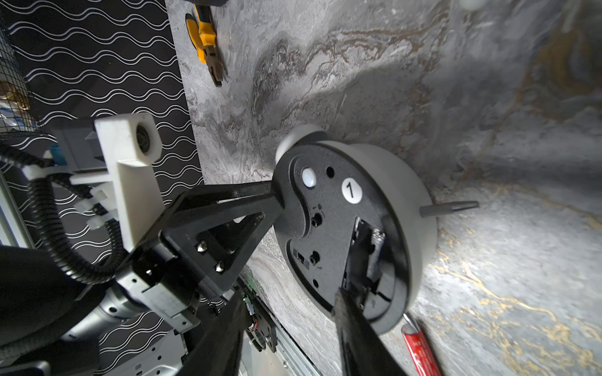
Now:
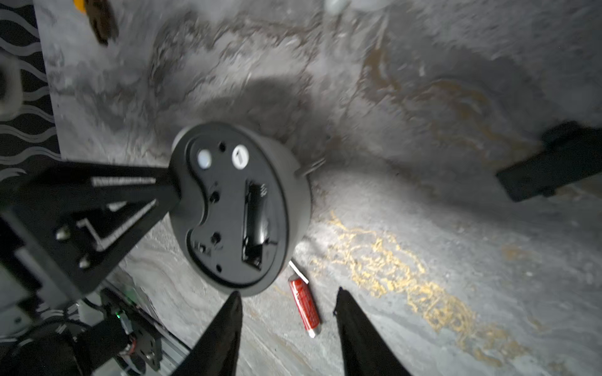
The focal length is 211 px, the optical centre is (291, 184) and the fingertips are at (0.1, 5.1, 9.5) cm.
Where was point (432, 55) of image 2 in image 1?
out of view
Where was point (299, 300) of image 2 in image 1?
[417, 359]
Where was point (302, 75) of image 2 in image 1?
[416, 89]
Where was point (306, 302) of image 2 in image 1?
[427, 364]
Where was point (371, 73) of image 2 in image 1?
[550, 74]
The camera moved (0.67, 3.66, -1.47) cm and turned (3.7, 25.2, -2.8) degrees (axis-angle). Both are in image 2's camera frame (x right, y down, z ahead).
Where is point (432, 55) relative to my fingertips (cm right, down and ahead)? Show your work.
Same point in image 1: out of view, so can't triangulate
Depth ≈ 11.9 cm
Right of the camera ≈ 8.0 cm
Down from the camera ≈ -6.8 cm
From the fingertips = (right, down, depth) - fingertips = (8.0, -6.8, 11.9) - (0.1, 5.1, 9.5) = (7.9, -11.9, 2.4) cm
Is that point where the fingertips would close? no
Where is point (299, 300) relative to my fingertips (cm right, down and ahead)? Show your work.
Same point in image 1: (417, 359)
Lens distortion: small
Without the rotation = (417, 359) rotated by (-3.7, -25.2, 2.8) degrees = (307, 360)
Disparity in y = 360 - 300 = 60 px
Pixels from centre = 360 - 184 = 176 px
Depth = (focal length × move down - pixels from centre × move ahead) / disparity = (211 × 3.66 - 176 × (-1.47)) / 60 = (772.26 - (-258.72)) / 60 = 1030.98 / 60 = 17.2 cm
Right of the camera ≈ 0.6 cm
Down from the camera ≈ 8.9 cm
From the fingertips = (right, down, depth) - fingertips = (0.6, 8.9, 17.2) - (0.1, 5.1, 9.5) = (0.5, 3.8, 7.7) cm
Is that point where the fingertips would close? no
